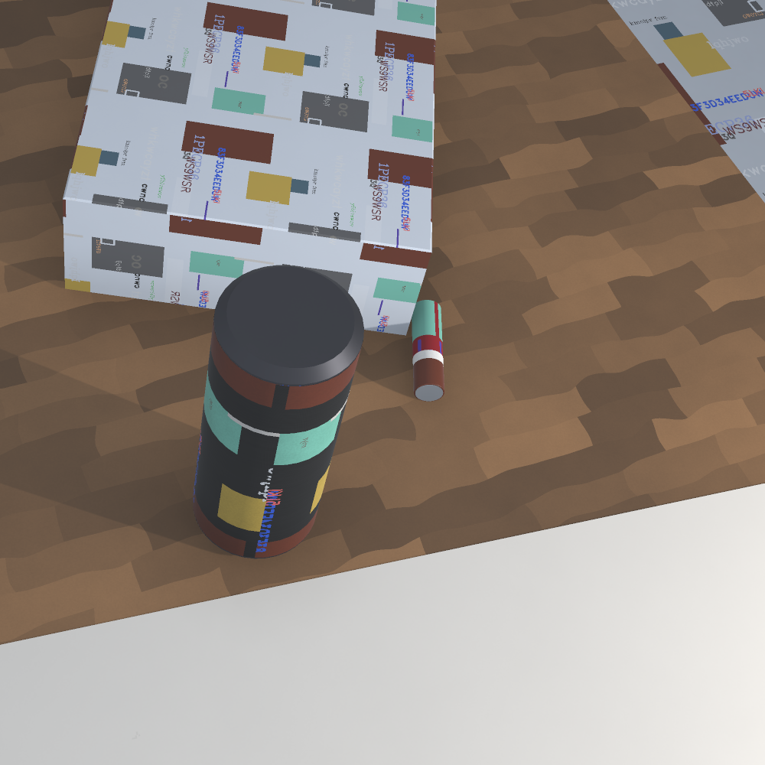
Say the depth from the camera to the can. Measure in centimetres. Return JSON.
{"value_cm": 46.5}
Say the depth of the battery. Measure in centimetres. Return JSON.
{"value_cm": 62.1}
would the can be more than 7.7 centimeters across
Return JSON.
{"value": false}
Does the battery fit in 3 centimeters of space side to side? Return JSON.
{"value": true}
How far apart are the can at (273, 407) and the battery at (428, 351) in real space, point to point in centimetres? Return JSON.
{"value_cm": 16.8}
